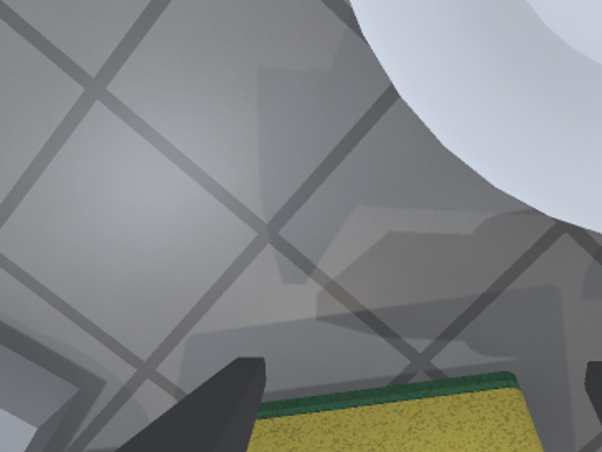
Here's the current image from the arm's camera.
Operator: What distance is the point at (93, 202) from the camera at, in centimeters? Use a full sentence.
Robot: The point at (93, 202) has a depth from the camera of 13.0 cm.
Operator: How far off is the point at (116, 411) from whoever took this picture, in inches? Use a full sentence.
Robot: In this image, the depth of the point at (116, 411) is roughly 5.8 in.
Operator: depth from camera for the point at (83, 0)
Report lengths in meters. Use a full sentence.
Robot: Looking through the camera, the point at (83, 0) is about 0.117 m away.
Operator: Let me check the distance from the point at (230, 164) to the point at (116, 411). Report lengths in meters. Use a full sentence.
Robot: Measured in 3D, the distance from the point at (230, 164) to the point at (116, 411) is 0.076 m.
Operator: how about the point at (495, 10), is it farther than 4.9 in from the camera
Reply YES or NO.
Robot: NO
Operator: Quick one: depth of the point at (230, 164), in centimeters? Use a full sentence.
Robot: The camera is separated from the point at (230, 164) by 12.0 cm.
